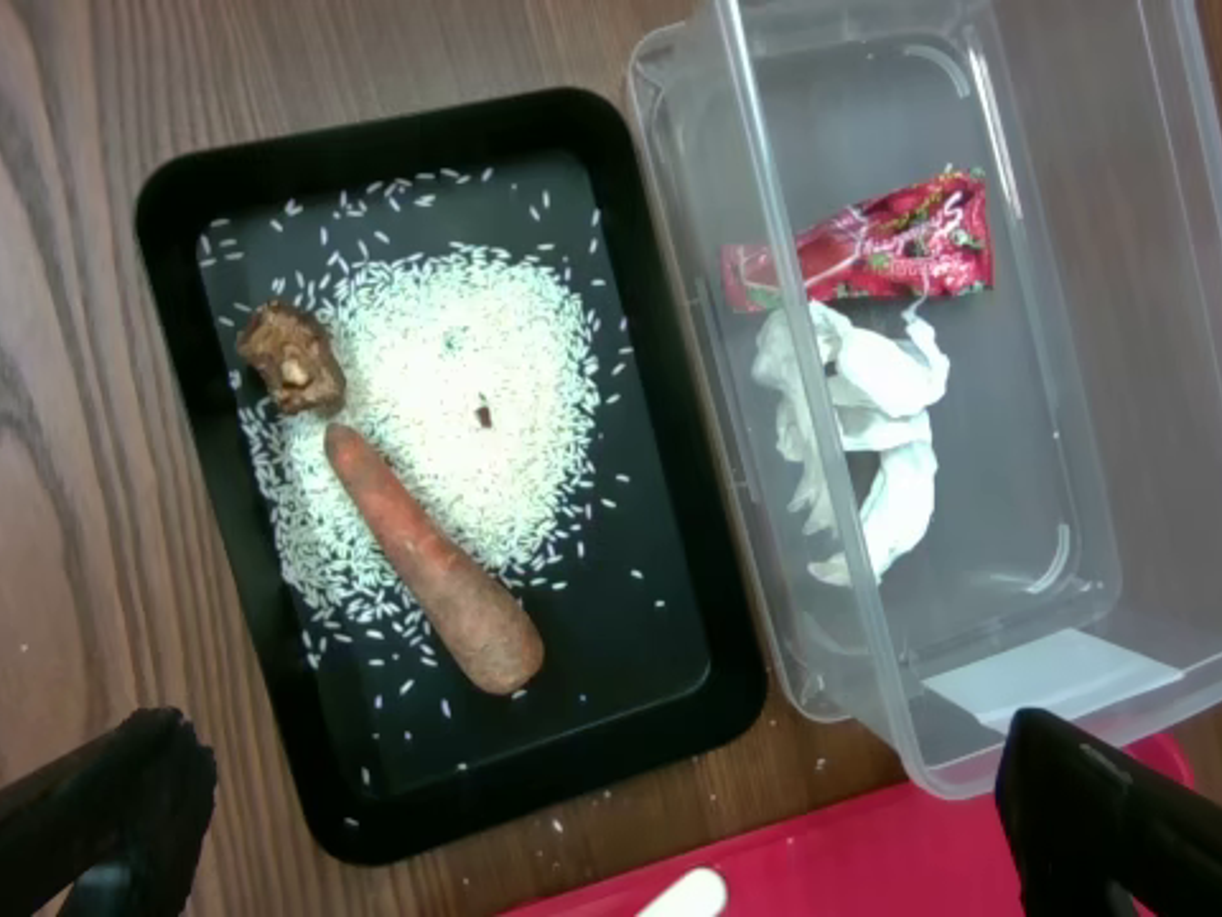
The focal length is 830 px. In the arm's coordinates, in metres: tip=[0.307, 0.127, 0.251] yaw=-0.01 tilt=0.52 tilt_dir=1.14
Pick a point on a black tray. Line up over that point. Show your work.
Black tray: at (650, 686)
Where the gripper would land: (464, 552)
Offset right in the image ~ 0.085 m
Offset up in the image ~ -0.064 m
Image right, in the arm's axes = (cos(yaw), sin(yaw)) = (cos(-0.01), sin(-0.01)) = (1.000, -0.010)
Image up, in the arm's axes = (-sin(yaw), cos(yaw)) = (0.010, 1.000)
Move = offset right * image right + offset up * image up = 0.085 * (1.000, -0.010) + (-0.064) * (0.010, 1.000) = (0.084, -0.065) m
New position = tip + move = (0.307, 0.127) + (0.084, -0.065) = (0.391, 0.062) m
Distance to move = sqrt(0.084**2 + (-0.065)**2) = 0.106 m
Lined up already (within 0.02 m)? 0.106 >= 0.02, so no
